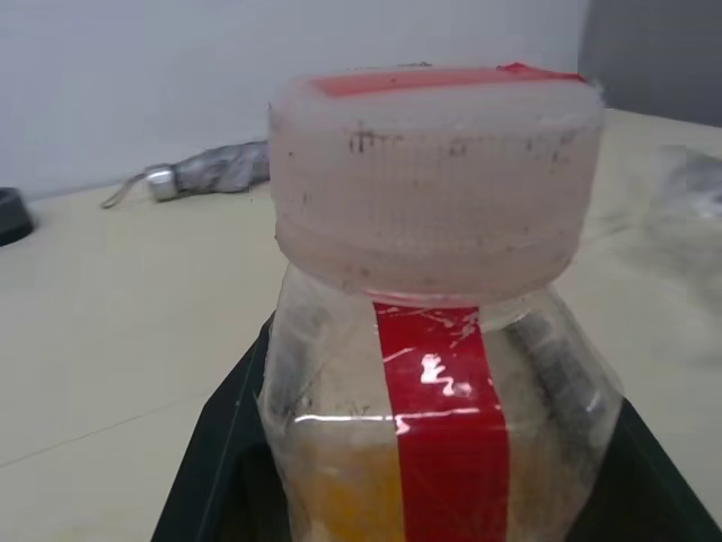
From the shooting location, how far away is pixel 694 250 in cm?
30.1

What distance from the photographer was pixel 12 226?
388 mm

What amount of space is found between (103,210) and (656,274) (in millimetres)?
476

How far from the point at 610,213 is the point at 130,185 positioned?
1.462 ft

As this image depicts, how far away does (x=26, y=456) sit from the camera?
199 millimetres

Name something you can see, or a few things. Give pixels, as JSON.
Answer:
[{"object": "red label strip", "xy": [441, 429]}]

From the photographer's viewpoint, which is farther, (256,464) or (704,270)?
(704,270)

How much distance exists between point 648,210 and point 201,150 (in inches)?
18.14

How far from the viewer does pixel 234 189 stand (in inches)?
17.84

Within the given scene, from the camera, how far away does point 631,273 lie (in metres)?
0.28

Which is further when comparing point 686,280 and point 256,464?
point 686,280

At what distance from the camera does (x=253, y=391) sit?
0.07 metres

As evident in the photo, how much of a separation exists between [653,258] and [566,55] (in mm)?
626

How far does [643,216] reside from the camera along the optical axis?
0.34 meters

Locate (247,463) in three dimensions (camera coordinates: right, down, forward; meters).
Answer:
(-0.016, 0.026, 0.060)

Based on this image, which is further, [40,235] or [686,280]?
[40,235]

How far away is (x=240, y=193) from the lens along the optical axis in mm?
456

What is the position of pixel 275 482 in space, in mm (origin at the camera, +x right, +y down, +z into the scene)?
(-12, 30, 63)
